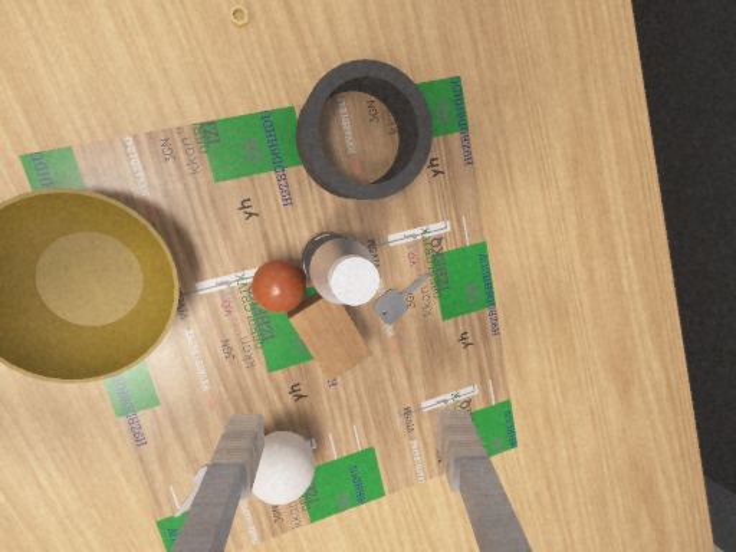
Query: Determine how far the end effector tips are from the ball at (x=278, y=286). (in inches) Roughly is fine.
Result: 8 inches
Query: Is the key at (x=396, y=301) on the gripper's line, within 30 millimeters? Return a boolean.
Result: false
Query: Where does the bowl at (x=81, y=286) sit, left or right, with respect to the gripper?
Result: left
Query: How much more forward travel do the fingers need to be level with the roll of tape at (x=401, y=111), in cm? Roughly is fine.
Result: 25 centimeters
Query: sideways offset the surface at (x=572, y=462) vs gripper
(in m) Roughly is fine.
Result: right: 0.24 meters
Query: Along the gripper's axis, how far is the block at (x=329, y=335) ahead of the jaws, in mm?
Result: 220 millimeters
